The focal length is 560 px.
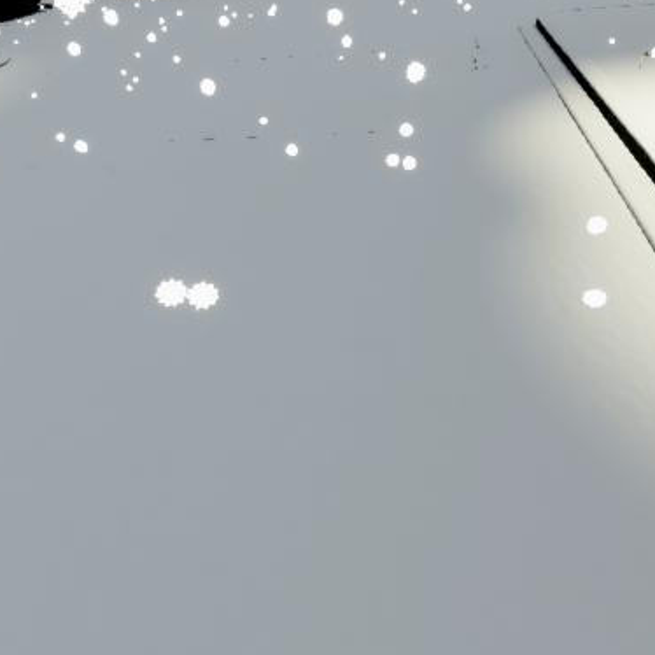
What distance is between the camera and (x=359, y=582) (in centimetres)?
305

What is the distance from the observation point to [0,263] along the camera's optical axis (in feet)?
21.9

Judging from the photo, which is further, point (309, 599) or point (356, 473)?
point (356, 473)

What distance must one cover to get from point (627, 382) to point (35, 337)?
5.13 m

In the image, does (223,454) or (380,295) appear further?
(380,295)

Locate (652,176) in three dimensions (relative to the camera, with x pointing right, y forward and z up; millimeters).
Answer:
(3862, 6647, 1774)

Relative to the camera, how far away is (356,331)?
16.1 ft

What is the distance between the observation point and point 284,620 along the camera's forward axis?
2.92m

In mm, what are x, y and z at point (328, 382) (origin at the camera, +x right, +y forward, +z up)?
(13, 4403, -449)

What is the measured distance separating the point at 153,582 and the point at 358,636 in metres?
1.23

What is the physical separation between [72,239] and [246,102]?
5.69 m

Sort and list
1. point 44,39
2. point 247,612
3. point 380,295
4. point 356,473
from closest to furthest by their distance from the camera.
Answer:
point 247,612
point 356,473
point 380,295
point 44,39

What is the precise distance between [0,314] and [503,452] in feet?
16.4

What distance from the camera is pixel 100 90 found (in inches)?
526

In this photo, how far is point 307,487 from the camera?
3618 millimetres

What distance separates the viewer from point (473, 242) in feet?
19.7

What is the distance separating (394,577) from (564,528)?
1.04 m

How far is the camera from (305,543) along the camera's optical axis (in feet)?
10.8

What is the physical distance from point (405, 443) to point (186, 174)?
6127 millimetres

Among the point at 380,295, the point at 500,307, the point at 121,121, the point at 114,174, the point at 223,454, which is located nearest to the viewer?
the point at 223,454

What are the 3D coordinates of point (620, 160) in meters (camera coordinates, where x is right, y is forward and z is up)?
(3.77, 7.21, 2.12)

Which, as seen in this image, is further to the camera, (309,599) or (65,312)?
(65,312)

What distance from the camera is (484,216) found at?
6.46 meters
